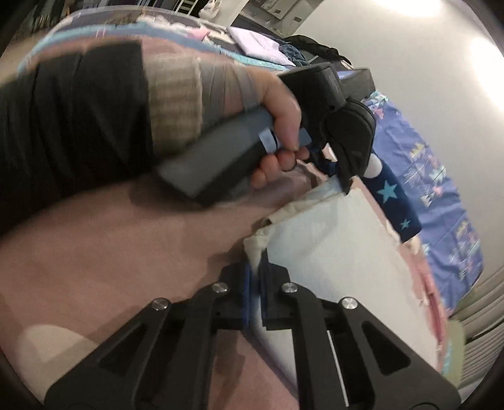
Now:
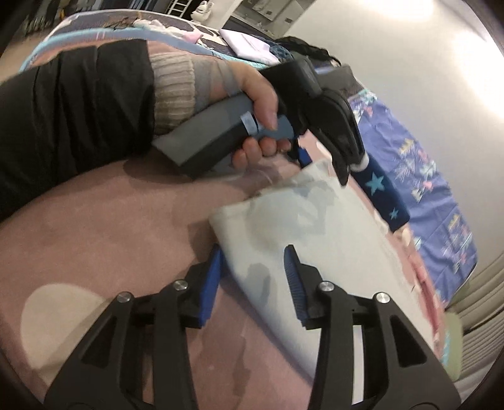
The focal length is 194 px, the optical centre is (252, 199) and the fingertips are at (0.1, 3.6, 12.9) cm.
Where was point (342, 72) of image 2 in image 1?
[363, 78]
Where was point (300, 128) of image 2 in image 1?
[320, 141]
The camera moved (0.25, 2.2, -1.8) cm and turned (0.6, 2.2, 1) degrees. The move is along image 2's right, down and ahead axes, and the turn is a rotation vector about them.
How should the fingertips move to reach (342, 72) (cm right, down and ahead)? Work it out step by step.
Same point in image 1: (363, 78)
Lens distortion: too large to triangulate
Estimated depth ≈ 14.9 cm
Right of the camera ≈ 9.1 cm
Down from the camera ≈ -12.9 cm
Offset = (right, down, depth) − fingertips = (9.1, -12.9, 14.9) − (0.1, 3.6, 12.9) = (9.0, -16.5, 2.0) cm
Is that point where the fingertips would close? no
